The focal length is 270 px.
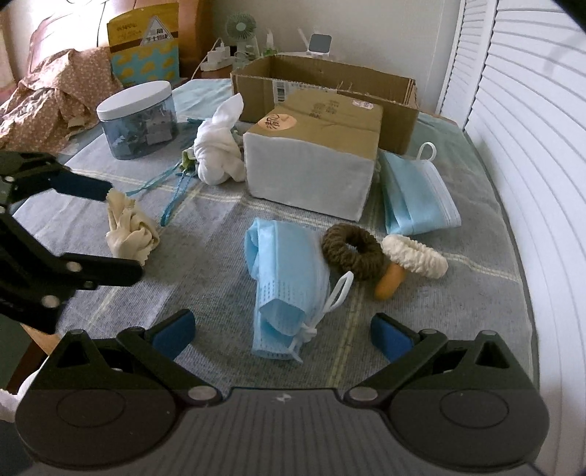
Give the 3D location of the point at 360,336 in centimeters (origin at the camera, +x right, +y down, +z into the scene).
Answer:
(4.3, 4.8, 14.8)

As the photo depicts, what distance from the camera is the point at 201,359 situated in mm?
136

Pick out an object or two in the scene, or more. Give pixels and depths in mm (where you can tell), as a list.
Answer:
- folded blue face mask (286, 278): 128 mm
- white-lidded jar (137, 119): 251 mm
- cream scrunchie (416, 256): 153 mm
- white knotted cloth (218, 154): 216 mm
- brown scrunchie (352, 251)
- open cardboard box (324, 84)

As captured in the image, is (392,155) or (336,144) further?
(392,155)

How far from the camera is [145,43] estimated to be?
60.6cm

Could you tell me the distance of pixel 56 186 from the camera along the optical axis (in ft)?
0.484

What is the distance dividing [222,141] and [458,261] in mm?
216

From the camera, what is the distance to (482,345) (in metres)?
0.069

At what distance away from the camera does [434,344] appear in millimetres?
75

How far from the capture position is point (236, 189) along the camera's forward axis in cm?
23.0

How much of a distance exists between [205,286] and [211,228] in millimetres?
52

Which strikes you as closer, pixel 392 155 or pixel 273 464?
pixel 273 464

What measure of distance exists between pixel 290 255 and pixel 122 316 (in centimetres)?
11.5

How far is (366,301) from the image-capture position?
163 millimetres

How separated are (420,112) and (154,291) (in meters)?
0.478

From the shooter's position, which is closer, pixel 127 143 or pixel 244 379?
pixel 244 379

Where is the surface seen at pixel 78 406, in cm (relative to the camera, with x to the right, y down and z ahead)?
(-4.5, 3.4, 3.9)

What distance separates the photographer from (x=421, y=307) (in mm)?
159
